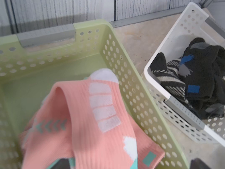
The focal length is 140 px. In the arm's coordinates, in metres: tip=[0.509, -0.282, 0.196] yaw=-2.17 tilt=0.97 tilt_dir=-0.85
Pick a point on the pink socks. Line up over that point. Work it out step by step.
Pink socks: pixel (93, 123)
Going straight down, the gripper lands at: (100, 160)
Offset right in the picture ≈ -0.014 m
Offset up in the picture ≈ 0.038 m
Picture right, in the arm's axes = (cos(yaw), sin(yaw)) = (cos(-2.17), sin(-2.17)) = (-0.564, -0.826)
Picture up, in the arm's axes = (-sin(yaw), cos(yaw)) = (0.826, -0.564)
Move = offset right × picture right + offset up × picture up = -0.014 × (-0.564, -0.826) + 0.038 × (0.826, -0.564) = (0.039, -0.010) m
New position = tip + move = (0.509, -0.282) + (0.039, -0.010) = (0.548, -0.292) m
Length of the move = √(0.039² + (-0.010)²) = 0.040 m
Lined up before moving (within 0.02 m)? 0.040 ≥ 0.02, so no
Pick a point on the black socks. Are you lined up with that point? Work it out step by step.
Black socks: pixel (202, 80)
Going straight down, the gripper lands at: (100, 160)
Offset right in the picture ≈ 0.196 m
Offset up in the picture ≈ 0.133 m
Picture right, in the arm's axes = (cos(yaw), sin(yaw)) = (cos(-2.17), sin(-2.17)) = (-0.564, -0.826)
Picture up, in the arm's axes = (-sin(yaw), cos(yaw)) = (0.826, -0.564)
Move = offset right × picture right + offset up × picture up = 0.196 × (-0.564, -0.826) + 0.133 × (0.826, -0.564) = (-0.001, -0.237) m
New position = tip + move = (0.509, -0.282) + (-0.001, -0.237) = (0.508, -0.519) m
Length of the move = √((-0.001)² + (-0.237)²) = 0.237 m
Lined up (within 0.02 m)? 0.237 ≥ 0.02, so no
